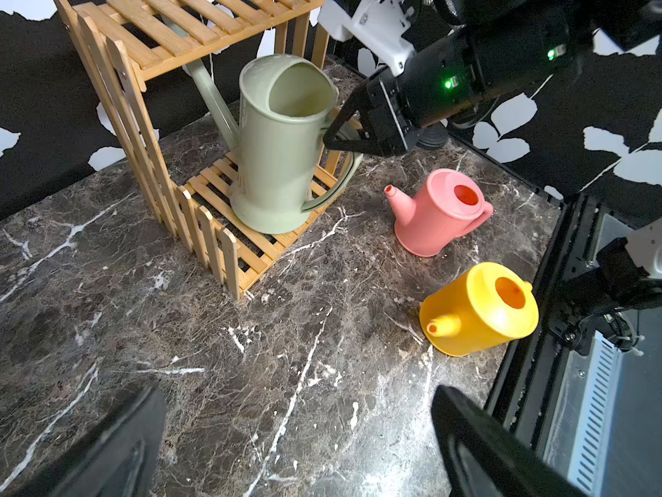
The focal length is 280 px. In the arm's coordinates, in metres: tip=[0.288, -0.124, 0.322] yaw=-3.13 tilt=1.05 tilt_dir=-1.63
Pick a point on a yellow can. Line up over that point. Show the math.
Yellow can: pixel (482, 313)
Spot straight below the gripper: (269, 424)
Offset right in the picture: about 0.251 m
Offset up in the picture: about 0.105 m
Picture right, in the arm's axes = (cos(yaw), sin(yaw)) = (cos(-3.13), sin(-3.13)) = (-1.000, -0.012)
Picture up, in the arm's axes = (-sin(yaw), cos(yaw)) = (0.012, -1.000)
Move = offset right * picture right + offset up * picture up = 0.251 * (-1.000, -0.012) + 0.105 * (0.012, -1.000) = (-0.250, -0.108) m
Goal = tip + move = (0.288, -0.124) + (-0.250, -0.108) = (0.038, -0.232) m
Distance to move = sqrt((-0.250)^2 + (-0.108)^2) = 0.272 m
Lined up already (within 0.02 m)? 0.272 >= 0.02, so no
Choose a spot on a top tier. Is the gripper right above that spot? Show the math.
Top tier: pixel (178, 50)
Spot straight below the gripper: (269, 424)
Offset right in the picture: about -0.099 m
Offset up in the picture: about 0.250 m
Picture right, in the arm's axes = (cos(yaw), sin(yaw)) = (cos(-3.13), sin(-3.13)) = (-1.000, -0.012)
Picture up, in the arm's axes = (-sin(yaw), cos(yaw)) = (0.012, -1.000)
Move = offset right * picture right + offset up * picture up = -0.099 * (-1.000, -0.012) + 0.250 * (0.012, -1.000) = (0.102, -0.249) m
Goal = tip + move = (0.288, -0.124) + (0.102, -0.249) = (0.390, -0.373) m
Distance to move = sqrt(0.102^2 + (-0.249)^2) = 0.269 m
Lined up (within 0.02 m)? 0.269 >= 0.02, so no
